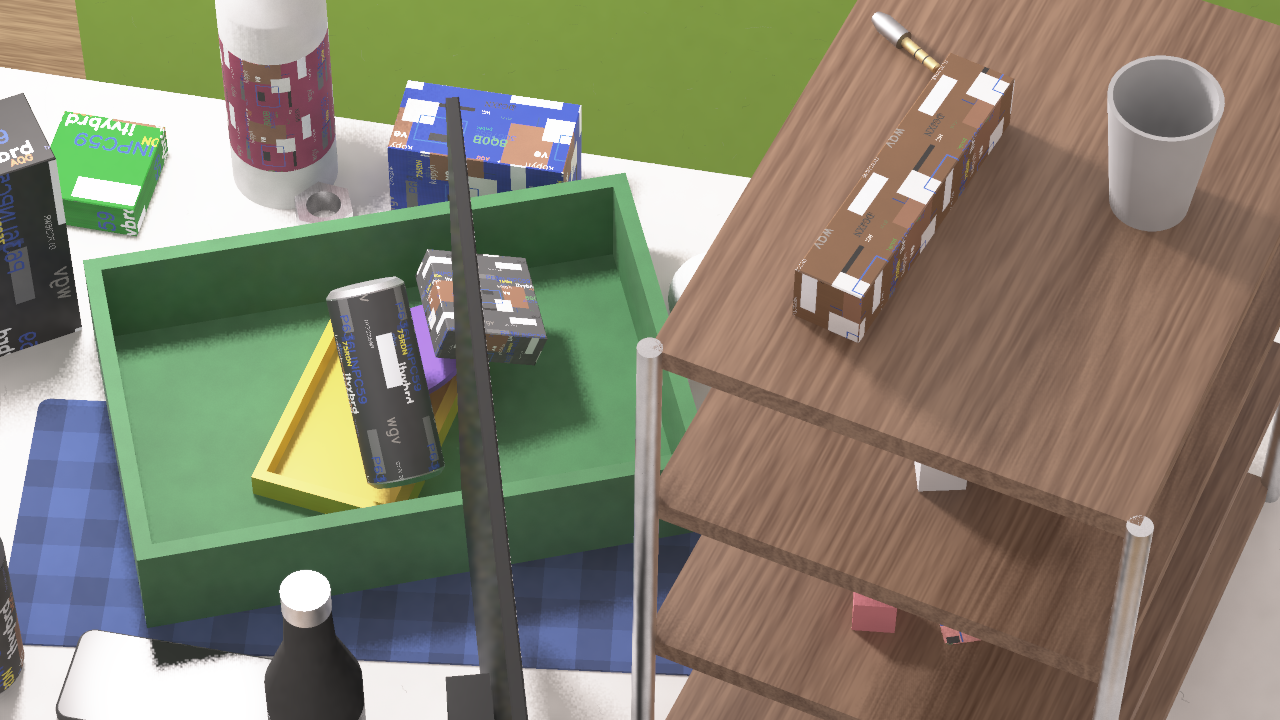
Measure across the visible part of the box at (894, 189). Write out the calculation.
True size ≈ 5.3 cm
Edge pixels: (866, 170), (941, 222)
Apparent size = √((941 − 866)² + (222 − 170)²) = 91 px
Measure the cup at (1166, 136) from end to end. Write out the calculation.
True size ≈ 9.9 cm
Edge pixels: (1166, 56), (1166, 228)
Apparent size = 228 − 56 = 172 px
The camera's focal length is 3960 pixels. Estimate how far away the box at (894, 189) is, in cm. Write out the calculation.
Depth = focal length × true size / apparent size = 3960 × 5.3 / 91 = 230.6 cm
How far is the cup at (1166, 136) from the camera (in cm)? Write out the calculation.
Depth = focal length × true size / apparent size = 3960 × 9.9 / 172 = 227.9 cm
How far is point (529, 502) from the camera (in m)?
2.593
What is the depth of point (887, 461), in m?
2.331
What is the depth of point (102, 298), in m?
2.686
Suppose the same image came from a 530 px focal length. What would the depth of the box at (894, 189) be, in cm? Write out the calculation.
Depth = focal length × true size / apparent size = 530 × 5.3 / 91 = 30.9 cm
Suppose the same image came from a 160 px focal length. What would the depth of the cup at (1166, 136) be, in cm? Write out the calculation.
Depth = focal length × true size / apparent size = 160 × 9.9 / 172 = 9.2 cm
